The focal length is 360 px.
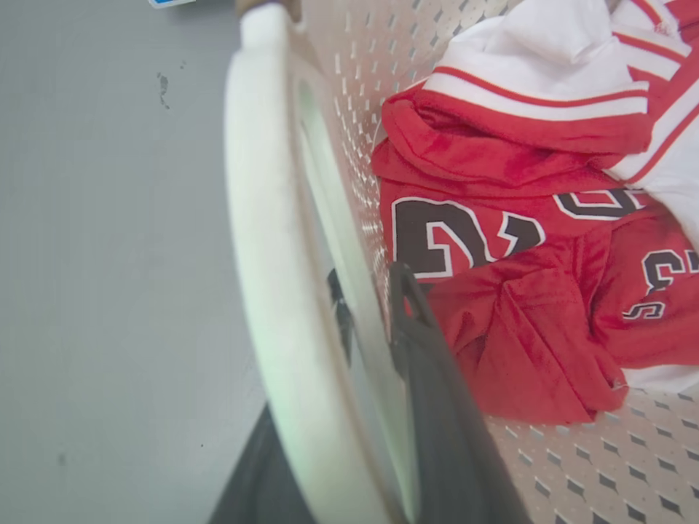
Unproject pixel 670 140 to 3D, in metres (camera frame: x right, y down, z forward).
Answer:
(0.182, -0.069, 0.180)

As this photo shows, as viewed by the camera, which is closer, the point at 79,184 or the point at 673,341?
the point at 673,341

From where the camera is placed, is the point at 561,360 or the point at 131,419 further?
the point at 131,419

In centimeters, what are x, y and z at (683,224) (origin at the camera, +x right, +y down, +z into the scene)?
(19.4, -2.2, 18.6)

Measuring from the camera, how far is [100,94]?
1.346ft

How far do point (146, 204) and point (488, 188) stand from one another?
364mm

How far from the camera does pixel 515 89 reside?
7.54 inches

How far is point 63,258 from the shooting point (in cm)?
41.0

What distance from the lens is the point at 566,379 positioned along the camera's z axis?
0.631 feet

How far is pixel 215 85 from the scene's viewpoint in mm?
398

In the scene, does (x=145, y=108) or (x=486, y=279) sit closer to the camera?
(x=486, y=279)

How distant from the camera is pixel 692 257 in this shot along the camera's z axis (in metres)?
0.187

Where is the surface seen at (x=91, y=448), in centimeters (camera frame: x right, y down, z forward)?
(-28.1, 20.4, 40.5)

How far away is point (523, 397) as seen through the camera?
20.0cm

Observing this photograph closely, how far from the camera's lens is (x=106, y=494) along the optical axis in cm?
40.4

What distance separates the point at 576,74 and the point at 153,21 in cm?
44.7

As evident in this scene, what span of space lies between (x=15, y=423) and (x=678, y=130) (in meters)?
0.657

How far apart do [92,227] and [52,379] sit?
6.82 inches

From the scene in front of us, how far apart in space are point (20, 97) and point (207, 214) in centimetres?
26.8

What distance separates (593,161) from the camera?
0.193 m

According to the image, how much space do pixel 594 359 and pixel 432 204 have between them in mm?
130
